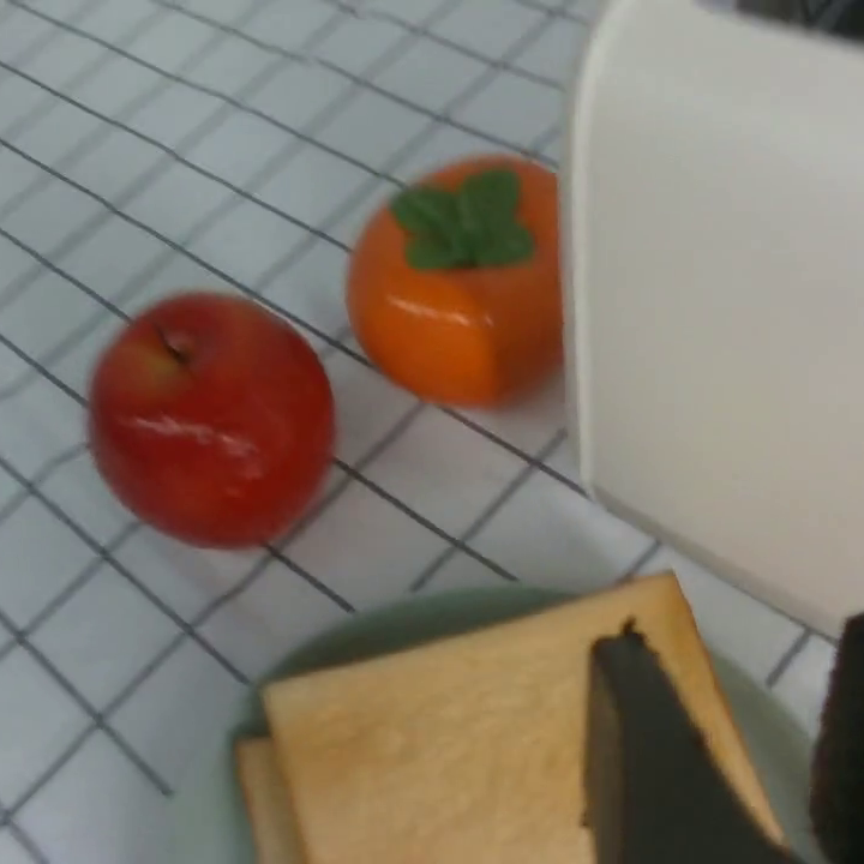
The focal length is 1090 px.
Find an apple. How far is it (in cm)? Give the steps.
Location: (213, 391)
Edges: (100, 355), (321, 483)
Size in the image = sqrt((321 - 100)**2 + (483 - 355)**2) = 255 px
Actual size ~ 8.3 cm
Distance = focal length * actual size / size in the image = 1090 * 8.3 / 255 = 35.5 cm
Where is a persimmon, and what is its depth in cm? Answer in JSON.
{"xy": [453, 298], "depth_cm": 34.9}
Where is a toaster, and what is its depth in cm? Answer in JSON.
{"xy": [810, 178], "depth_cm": 19.0}
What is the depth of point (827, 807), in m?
0.122
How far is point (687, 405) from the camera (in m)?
0.253
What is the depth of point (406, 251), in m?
0.359
